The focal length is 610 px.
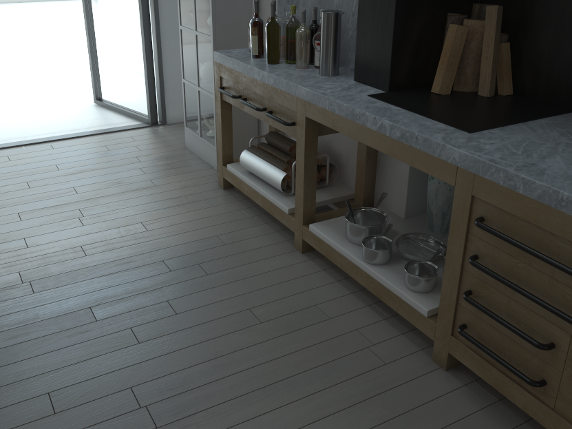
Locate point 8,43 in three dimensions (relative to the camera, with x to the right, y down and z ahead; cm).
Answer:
(-383, -236, 831)

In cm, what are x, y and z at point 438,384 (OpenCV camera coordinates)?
(63, 70, 254)

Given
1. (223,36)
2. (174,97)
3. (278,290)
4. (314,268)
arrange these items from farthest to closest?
1. (174,97)
2. (223,36)
3. (314,268)
4. (278,290)

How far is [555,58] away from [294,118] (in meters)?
1.30

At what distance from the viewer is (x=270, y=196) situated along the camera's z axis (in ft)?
12.1

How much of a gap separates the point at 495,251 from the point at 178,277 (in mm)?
1694

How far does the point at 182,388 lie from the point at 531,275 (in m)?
1.41

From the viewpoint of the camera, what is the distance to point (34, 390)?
2467 millimetres

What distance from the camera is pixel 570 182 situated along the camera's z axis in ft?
6.51

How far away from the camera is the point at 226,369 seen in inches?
102

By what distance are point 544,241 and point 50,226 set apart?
2.90 meters

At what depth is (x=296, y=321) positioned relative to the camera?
2914mm

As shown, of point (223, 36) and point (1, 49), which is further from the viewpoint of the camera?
point (1, 49)

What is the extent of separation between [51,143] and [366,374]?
12.3 ft

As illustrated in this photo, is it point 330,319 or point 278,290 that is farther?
point 278,290

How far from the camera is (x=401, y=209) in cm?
344

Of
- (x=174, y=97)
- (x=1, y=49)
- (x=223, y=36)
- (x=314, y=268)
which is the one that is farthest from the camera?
(x=1, y=49)

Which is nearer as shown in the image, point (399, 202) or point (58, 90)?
point (399, 202)

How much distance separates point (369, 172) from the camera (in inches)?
139

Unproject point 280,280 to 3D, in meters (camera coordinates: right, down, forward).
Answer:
(-0.03, 0.35, 3.25)

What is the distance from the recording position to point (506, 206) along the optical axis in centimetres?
213

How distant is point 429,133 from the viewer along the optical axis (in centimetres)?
244

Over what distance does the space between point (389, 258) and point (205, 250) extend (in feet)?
3.66
